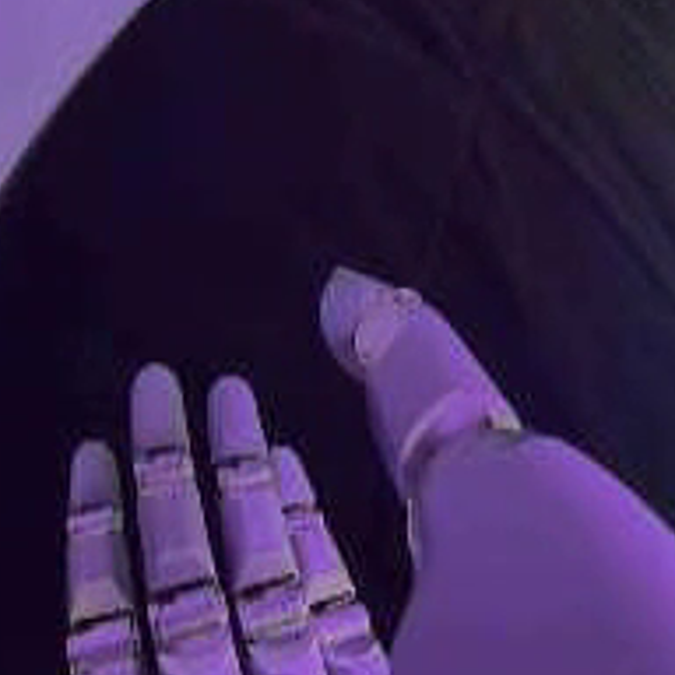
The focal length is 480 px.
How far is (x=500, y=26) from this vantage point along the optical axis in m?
0.96

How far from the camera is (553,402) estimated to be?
769mm

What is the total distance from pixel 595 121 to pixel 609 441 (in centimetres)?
65.5

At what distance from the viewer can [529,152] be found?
2.935ft

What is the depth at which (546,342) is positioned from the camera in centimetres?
79.4

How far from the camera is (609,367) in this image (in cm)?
85.6

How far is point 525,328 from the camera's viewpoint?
78.3cm

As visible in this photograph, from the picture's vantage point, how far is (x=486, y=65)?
907 mm

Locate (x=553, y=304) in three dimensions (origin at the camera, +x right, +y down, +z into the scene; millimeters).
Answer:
(395, -63, 826)

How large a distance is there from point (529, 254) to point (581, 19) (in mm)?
767

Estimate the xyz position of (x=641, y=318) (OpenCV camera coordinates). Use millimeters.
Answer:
(677, -68, 938)

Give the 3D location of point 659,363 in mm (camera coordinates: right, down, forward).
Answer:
(734, 14, 934)

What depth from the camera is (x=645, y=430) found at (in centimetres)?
86.0

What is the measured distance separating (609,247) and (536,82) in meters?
0.34

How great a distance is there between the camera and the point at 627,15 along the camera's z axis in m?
1.33
